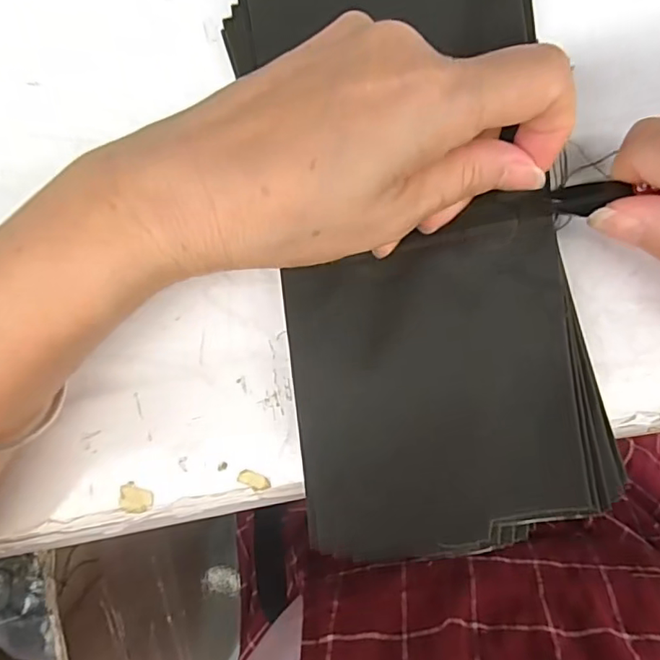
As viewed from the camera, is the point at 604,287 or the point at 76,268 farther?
the point at 604,287

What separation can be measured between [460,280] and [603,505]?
0.351 ft

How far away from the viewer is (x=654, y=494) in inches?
15.81

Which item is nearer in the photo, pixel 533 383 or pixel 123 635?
pixel 533 383

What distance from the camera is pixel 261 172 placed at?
15.4 centimetres

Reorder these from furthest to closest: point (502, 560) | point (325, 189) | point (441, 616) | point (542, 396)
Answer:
point (502, 560) > point (441, 616) > point (542, 396) > point (325, 189)

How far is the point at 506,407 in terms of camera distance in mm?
208

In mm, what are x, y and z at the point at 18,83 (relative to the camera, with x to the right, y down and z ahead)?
(-133, -107, 253)

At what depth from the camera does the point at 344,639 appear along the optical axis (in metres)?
0.238

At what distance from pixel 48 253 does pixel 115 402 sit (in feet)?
0.339

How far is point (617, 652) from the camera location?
0.212 metres

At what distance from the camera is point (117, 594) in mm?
393

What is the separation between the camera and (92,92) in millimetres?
252

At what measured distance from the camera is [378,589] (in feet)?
0.847

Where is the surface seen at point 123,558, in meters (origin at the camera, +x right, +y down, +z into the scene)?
(-0.142, 0.160, 0.404)

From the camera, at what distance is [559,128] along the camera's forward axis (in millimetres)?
170

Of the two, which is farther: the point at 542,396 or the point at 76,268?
the point at 542,396

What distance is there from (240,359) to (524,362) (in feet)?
0.398

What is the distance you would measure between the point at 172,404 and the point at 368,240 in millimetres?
126

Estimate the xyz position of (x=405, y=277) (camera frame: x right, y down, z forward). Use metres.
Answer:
(0.030, -0.021, 0.211)

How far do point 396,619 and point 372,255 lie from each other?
0.533 feet

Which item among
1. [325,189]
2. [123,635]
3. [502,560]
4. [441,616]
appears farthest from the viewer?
[123,635]
